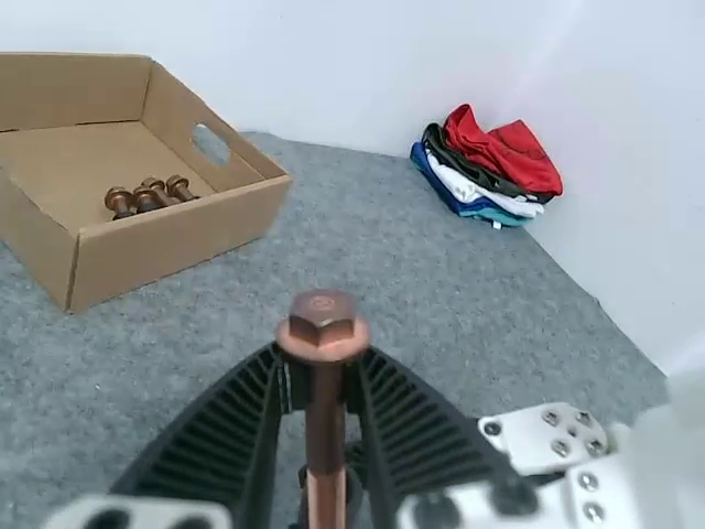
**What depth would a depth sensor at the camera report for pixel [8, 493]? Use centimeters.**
22.9 centimetres.

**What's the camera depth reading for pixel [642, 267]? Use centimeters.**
64.8 centimetres.

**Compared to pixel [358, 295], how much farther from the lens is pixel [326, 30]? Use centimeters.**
8.9 centimetres.

